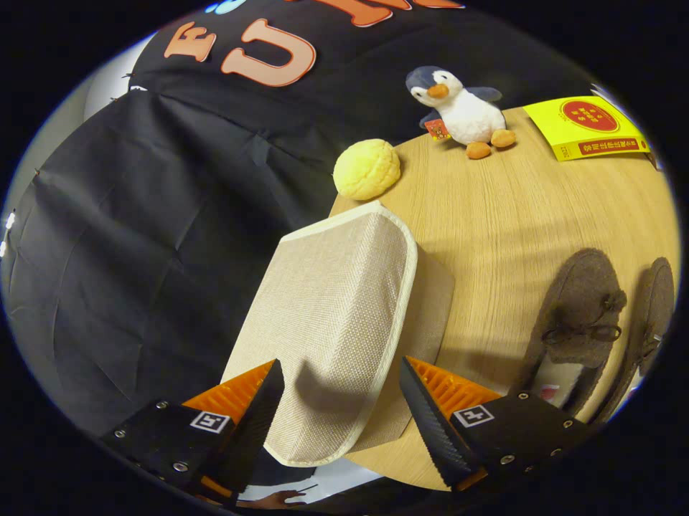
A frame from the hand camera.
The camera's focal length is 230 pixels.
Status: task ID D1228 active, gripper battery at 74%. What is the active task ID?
D1228

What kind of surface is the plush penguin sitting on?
A light wooden tabletop

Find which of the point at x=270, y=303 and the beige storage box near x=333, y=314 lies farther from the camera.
The point at x=270, y=303.

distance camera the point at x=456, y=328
25.7 centimeters.

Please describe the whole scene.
A beige fabric-covered box sits between the two gripper jaws on a wooden table. Around it are a plush penguin, a round yellow object, a yellow box with a red oval, and a pair of dark brown shoes. Black cloth hangs behind the table, with orange letters near the top.

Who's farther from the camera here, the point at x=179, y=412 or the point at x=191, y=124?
The point at x=191, y=124.

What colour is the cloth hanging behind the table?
The cloth is black.

